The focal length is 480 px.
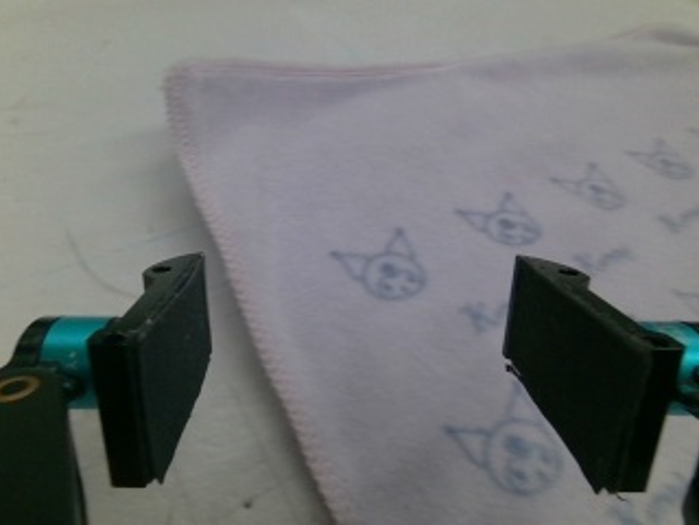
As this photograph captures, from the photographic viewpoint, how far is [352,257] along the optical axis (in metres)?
0.157

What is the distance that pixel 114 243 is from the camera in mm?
139

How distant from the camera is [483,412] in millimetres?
133

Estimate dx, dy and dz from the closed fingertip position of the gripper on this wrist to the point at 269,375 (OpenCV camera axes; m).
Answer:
(-0.022, 0.022, 0.010)

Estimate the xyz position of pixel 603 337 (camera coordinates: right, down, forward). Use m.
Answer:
(0.040, 0.012, 0.078)

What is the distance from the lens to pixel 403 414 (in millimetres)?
128

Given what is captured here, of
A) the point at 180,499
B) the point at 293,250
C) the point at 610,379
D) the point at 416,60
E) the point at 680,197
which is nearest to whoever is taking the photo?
the point at 610,379

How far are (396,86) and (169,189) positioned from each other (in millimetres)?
123

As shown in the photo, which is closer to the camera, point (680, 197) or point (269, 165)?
point (269, 165)

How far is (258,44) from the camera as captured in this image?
22.5 centimetres

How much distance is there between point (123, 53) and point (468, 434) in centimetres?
20.1

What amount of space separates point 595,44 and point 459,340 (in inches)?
9.86

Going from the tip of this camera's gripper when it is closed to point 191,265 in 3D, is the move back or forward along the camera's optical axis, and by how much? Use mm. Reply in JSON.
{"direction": "back", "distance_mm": 20}

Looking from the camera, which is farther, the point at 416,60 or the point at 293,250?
the point at 416,60

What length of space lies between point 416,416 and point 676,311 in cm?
10.9

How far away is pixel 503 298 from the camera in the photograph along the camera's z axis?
0.160 m

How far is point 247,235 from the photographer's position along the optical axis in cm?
15.2

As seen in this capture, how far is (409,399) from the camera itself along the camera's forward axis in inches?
5.14

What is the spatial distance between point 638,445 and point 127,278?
12.5 cm

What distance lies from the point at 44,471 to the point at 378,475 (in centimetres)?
8.5

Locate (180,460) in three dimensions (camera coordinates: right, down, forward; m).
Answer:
(-0.040, 0.046, 0.108)

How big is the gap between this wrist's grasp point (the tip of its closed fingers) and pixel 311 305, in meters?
0.031

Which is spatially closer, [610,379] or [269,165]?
[610,379]

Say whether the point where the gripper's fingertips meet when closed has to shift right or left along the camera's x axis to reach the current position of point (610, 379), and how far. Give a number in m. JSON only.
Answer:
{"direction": "right", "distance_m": 0.039}

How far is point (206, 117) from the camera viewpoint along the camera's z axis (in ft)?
0.575

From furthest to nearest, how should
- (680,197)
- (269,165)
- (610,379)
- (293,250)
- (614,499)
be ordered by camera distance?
(680,197) → (269,165) → (293,250) → (614,499) → (610,379)

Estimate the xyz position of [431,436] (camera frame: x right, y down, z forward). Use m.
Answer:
(0.021, 0.045, 0.126)
